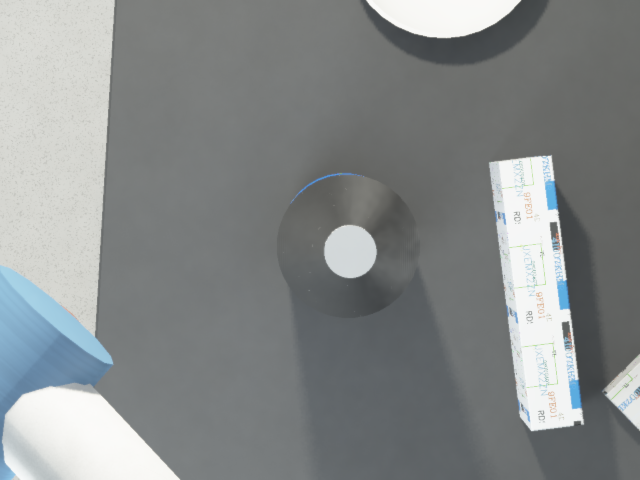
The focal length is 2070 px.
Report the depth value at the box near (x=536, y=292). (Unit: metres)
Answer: From where the picture was taken, the box near (x=536, y=292) is about 1.42 metres away.
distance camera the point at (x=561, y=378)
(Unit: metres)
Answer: The camera sees the point at (x=561, y=378) at a depth of 1.42 metres.
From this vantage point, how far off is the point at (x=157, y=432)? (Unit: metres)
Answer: Seen from the camera, the point at (x=157, y=432) lies at a depth of 1.51 metres.
